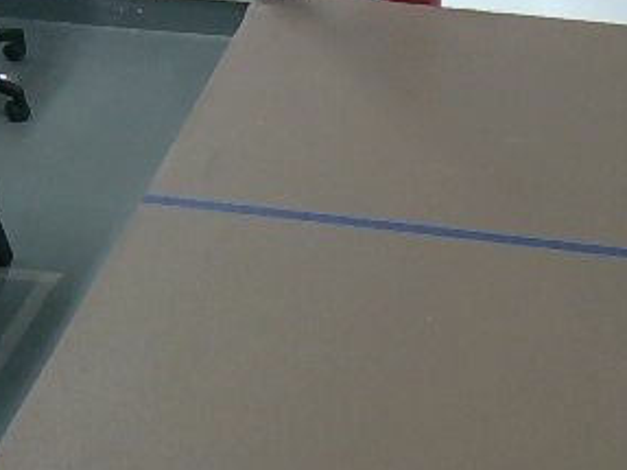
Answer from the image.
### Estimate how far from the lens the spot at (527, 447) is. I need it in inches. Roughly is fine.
about 20in

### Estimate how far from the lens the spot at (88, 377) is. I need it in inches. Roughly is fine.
about 21in

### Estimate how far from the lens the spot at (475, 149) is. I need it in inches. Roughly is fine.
about 30in

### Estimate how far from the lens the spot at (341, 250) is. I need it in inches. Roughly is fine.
about 25in

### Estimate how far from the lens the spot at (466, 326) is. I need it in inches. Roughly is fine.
about 23in

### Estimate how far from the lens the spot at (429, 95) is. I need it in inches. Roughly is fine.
about 32in

